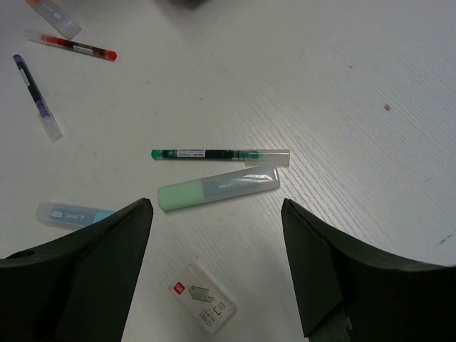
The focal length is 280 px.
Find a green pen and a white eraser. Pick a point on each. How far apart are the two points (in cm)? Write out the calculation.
Green pen: pixel (255, 157), depth ≈ 27.5 cm
White eraser: pixel (198, 293), depth ≈ 24.5 cm
Gap across the image ≈ 13.3 cm
Depth gap = 27.5 − 24.5 = 3.0 cm
Total distance = √(gap across the image² + depth gap²) = √(13.3² + 3.0²) = 13.6 cm
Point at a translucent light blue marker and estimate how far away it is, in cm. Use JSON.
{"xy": [53, 214], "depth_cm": 30.1}
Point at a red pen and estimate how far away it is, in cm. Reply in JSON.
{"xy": [45, 38], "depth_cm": 36.1}
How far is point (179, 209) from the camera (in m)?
0.280
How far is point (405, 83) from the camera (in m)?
0.270
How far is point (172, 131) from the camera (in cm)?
30.2
